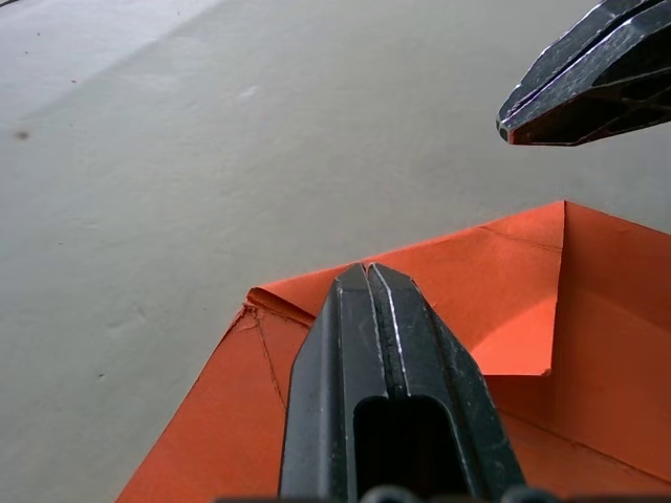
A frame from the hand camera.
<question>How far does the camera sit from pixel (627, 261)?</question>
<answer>Looks like 4.6 inches.</answer>
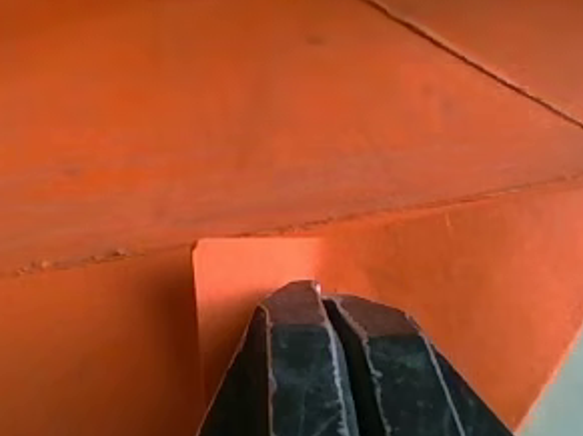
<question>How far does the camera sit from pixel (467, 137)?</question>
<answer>Looks like 4.6 inches.</answer>
